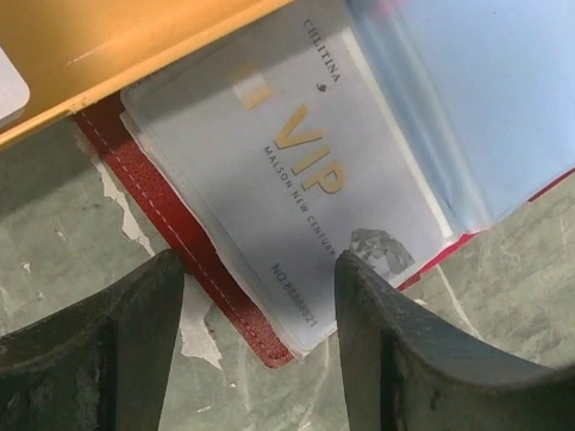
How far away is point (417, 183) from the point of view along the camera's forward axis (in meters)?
0.154

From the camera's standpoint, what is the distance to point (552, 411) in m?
0.040

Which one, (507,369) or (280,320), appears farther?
(280,320)

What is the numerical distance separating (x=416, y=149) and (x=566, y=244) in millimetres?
77

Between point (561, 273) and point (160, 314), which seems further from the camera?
point (561, 273)

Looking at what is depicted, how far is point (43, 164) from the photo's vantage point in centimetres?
13.5

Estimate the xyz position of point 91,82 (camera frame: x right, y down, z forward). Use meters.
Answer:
(-0.047, -0.032, 0.121)

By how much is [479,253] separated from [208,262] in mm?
92

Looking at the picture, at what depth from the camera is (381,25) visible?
134 millimetres

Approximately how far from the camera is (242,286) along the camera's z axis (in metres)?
0.152

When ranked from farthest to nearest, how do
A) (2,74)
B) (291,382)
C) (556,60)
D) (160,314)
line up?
(291,382) → (556,60) → (160,314) → (2,74)

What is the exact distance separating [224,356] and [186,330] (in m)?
0.016

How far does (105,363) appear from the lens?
8.6cm

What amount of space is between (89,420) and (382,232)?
10.0cm

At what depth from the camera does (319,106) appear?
0.139 metres

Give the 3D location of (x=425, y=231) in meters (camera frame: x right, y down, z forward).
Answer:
(0.042, 0.005, 0.159)

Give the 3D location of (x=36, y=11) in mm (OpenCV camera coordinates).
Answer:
(-60, -49, 119)

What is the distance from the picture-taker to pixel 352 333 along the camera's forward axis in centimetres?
11.3

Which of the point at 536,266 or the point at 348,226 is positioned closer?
the point at 348,226

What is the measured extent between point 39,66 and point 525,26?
130 mm

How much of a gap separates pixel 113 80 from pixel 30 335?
0.048 m

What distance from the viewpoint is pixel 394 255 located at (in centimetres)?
15.9

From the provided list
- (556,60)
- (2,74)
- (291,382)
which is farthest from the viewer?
(291,382)
